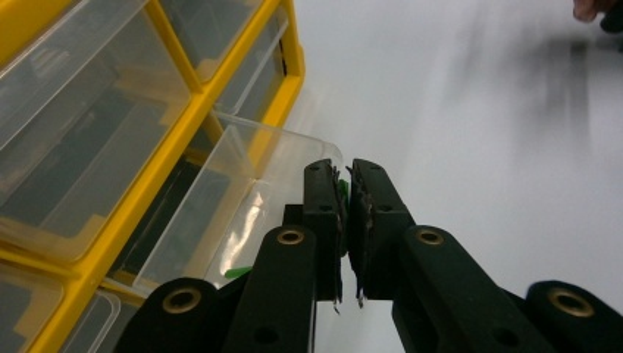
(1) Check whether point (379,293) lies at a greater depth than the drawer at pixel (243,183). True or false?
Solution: False.
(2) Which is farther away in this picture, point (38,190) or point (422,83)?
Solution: Point (422,83).
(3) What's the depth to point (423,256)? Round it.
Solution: 0.07 meters.
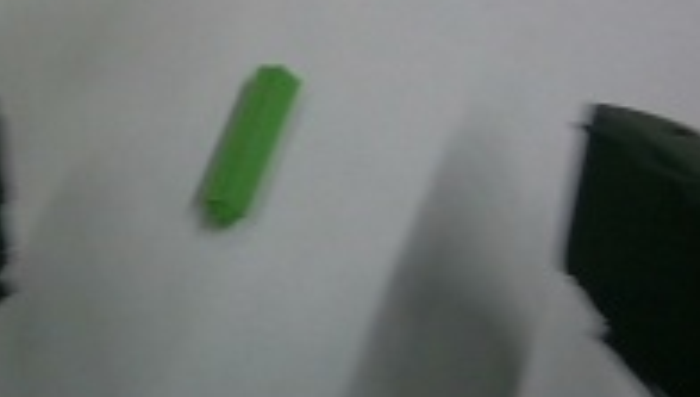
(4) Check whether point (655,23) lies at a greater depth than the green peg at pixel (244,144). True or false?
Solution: True.
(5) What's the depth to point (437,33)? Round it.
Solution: 0.13 meters.
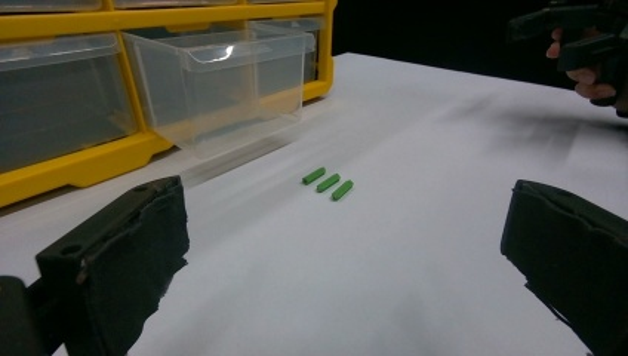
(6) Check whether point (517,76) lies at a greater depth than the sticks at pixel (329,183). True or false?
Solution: True.
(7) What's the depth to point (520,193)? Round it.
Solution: 0.08 meters.
